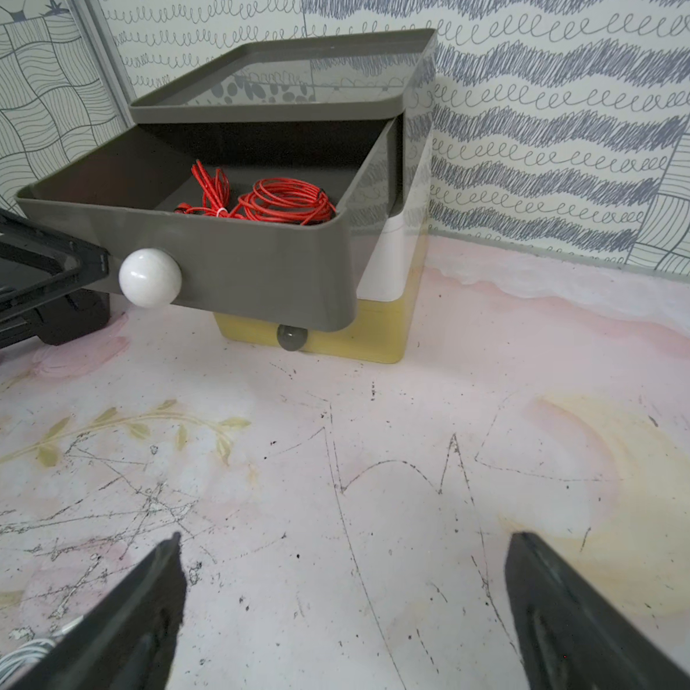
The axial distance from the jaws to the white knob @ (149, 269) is 0.113 m.
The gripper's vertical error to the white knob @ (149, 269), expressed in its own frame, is 0.031 m up.
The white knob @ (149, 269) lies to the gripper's left.
